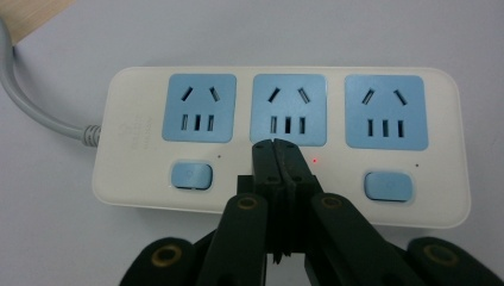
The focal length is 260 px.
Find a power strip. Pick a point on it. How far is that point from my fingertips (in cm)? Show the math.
Where the fingertips would meet: at (274, 160), depth ≈ 11.4 cm
Power strip: at (370, 119), depth ≈ 11.3 cm
Forward = object depth - fingertip depth = 11.3 - 11.4 = -0.1 cm
Right of the fingertips ≈ 4.3 cm
Down from the fingertips ≈ -1.8 cm
Distance = √(forward² + right² + down²) = √((-0.1)² + 4.3² + (-1.8)²) = 4.7 cm
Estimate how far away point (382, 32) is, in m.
0.157
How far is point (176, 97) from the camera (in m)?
0.126
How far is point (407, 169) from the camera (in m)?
0.108
